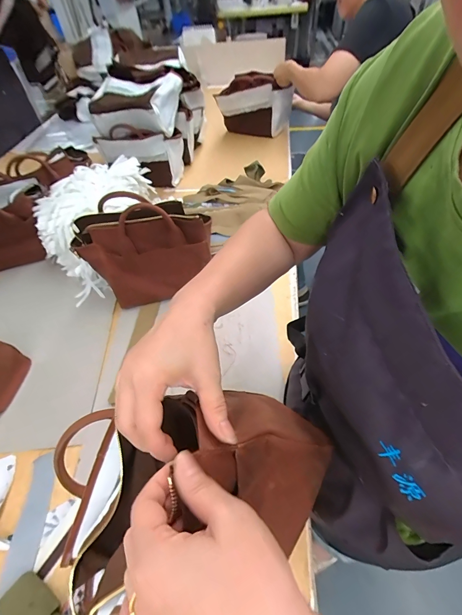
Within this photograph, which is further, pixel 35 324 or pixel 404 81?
pixel 35 324

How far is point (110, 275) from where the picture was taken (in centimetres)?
65.4

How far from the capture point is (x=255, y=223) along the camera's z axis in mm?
362

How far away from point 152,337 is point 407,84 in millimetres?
252

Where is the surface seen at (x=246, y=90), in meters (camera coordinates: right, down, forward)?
(0.057, -0.777, 1.097)

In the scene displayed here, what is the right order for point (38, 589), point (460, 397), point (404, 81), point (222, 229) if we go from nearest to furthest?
1. point (460, 397)
2. point (404, 81)
3. point (38, 589)
4. point (222, 229)

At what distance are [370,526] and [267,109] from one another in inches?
52.41

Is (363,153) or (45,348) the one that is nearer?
(363,153)

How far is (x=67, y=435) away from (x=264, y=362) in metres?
0.371

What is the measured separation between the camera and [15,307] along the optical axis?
0.714 meters

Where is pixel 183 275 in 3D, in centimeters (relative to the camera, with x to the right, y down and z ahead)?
(-10.9, -7.2, 69.9)

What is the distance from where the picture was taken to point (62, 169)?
864 millimetres

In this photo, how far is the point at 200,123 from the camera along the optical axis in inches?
45.58

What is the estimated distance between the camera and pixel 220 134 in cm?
130.7

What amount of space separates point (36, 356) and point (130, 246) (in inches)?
12.85

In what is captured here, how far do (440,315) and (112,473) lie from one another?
0.361m

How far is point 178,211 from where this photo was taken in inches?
24.75

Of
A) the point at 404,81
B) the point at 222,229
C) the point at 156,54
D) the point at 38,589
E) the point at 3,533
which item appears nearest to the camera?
the point at 404,81

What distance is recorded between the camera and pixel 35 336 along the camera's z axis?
0.672 m

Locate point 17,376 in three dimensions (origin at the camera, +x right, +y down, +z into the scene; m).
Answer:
(-0.411, 0.134, 0.591)

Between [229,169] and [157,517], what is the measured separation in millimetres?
1265

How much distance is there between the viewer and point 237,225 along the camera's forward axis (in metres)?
0.834

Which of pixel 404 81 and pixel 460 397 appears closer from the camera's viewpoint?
pixel 460 397
